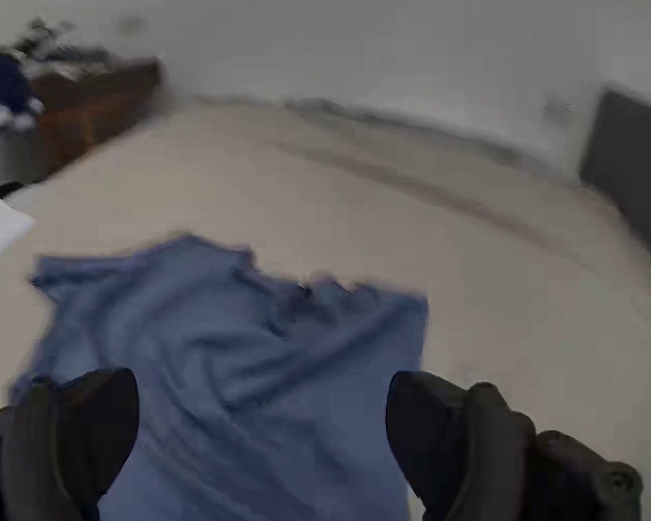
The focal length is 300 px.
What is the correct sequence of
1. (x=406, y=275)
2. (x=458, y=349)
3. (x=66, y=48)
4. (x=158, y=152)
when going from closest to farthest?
1. (x=458, y=349)
2. (x=406, y=275)
3. (x=158, y=152)
4. (x=66, y=48)

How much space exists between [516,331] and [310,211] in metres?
0.393

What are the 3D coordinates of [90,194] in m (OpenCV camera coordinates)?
(-0.482, -0.134, 0.466)

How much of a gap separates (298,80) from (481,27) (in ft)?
2.884

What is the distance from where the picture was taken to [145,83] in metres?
1.130

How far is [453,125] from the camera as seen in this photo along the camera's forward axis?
122.8 cm

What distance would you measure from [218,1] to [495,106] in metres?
1.342

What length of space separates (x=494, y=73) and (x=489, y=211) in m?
0.895

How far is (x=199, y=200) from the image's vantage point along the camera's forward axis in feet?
1.641

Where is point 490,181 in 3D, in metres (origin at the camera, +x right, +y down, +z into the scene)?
(0.519, -0.230, 0.819)

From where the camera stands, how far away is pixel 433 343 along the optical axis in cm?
34.6

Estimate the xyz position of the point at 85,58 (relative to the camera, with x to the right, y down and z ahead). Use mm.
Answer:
(-1199, -1067, 927)

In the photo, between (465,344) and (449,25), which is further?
(449,25)

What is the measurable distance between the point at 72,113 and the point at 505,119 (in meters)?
1.964

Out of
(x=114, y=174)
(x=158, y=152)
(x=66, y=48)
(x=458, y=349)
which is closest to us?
(x=458, y=349)

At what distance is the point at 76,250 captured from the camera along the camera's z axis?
1.142ft

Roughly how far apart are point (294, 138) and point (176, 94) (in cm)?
88.3

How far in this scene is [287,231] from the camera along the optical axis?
0.469 m

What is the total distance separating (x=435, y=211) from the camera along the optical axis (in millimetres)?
595

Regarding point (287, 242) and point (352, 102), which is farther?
point (352, 102)

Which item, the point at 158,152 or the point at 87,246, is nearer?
the point at 87,246

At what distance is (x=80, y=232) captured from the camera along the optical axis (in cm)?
38.0

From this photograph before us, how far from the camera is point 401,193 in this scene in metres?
0.632
